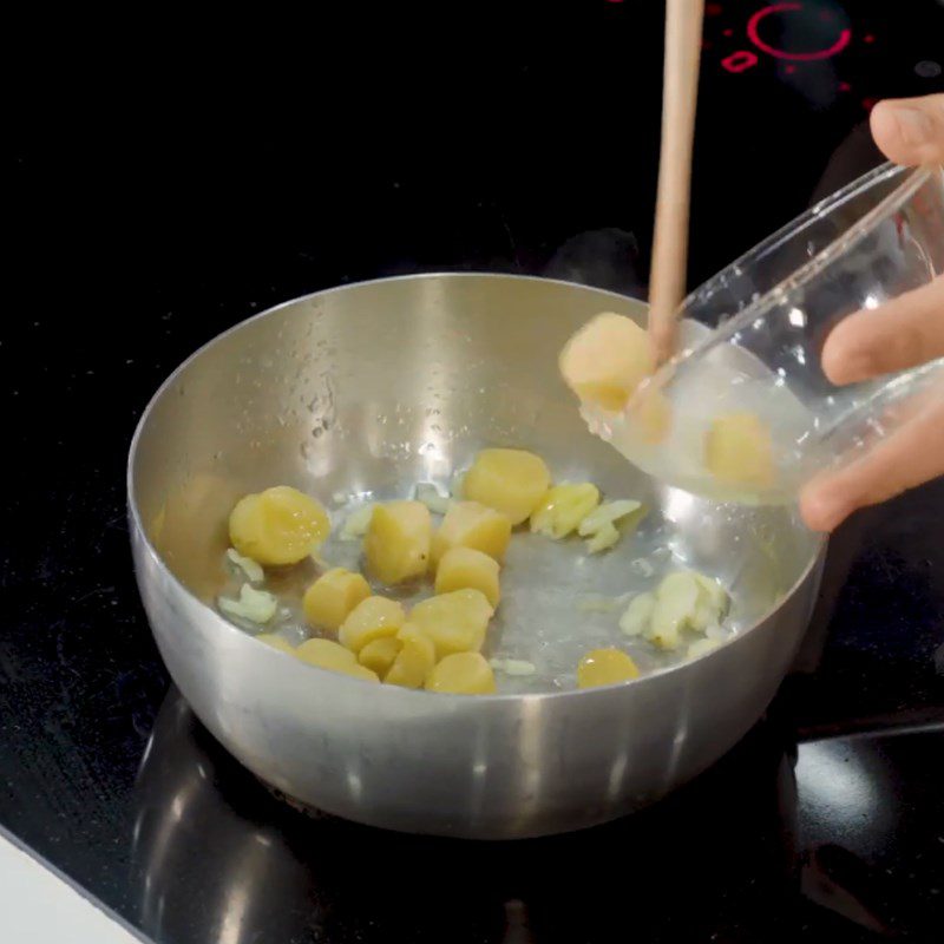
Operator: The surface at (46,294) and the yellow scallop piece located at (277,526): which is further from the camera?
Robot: the surface at (46,294)
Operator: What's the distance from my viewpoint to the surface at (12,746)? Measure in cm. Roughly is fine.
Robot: 63cm
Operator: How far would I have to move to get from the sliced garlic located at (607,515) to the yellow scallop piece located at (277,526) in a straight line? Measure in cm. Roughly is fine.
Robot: 10cm
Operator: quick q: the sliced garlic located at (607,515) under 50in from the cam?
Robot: yes
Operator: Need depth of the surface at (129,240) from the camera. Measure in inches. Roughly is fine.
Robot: 33in
